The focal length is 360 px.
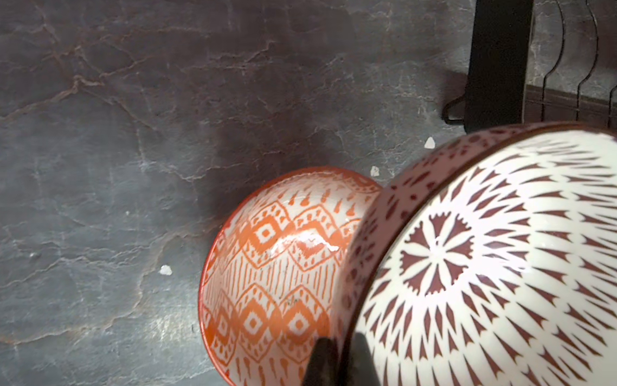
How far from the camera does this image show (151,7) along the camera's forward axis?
208 millimetres

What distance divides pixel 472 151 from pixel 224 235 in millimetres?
127

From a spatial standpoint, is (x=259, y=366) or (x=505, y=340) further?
(x=259, y=366)

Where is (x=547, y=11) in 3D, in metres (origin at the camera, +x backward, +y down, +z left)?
(-0.274, -0.141, -0.199)

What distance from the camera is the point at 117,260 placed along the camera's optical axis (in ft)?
0.733

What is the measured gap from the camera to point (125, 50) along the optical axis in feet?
0.684

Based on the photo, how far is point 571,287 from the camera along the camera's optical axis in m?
0.134

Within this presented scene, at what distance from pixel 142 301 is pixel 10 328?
2.46 inches

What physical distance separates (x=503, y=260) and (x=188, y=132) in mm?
178

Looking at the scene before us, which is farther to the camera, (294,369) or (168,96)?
(168,96)

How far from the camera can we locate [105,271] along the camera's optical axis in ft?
0.731

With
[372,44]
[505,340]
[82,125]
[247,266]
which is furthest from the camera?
[372,44]

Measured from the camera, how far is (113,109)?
0.211m

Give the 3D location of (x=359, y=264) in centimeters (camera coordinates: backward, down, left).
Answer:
(-9.3, 1.6, -1.3)

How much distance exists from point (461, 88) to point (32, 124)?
0.272 m

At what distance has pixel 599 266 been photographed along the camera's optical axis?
12.6 cm

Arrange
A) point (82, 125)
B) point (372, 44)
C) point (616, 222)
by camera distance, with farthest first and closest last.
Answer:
point (372, 44), point (82, 125), point (616, 222)

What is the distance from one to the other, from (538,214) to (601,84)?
25.8cm

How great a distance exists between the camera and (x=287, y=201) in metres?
0.181

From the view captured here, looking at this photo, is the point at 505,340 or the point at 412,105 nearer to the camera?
the point at 505,340

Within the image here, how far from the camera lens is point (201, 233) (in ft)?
0.764

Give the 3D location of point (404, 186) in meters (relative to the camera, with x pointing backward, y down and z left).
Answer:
(-0.097, -0.002, -0.026)

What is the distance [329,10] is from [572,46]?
0.723 ft
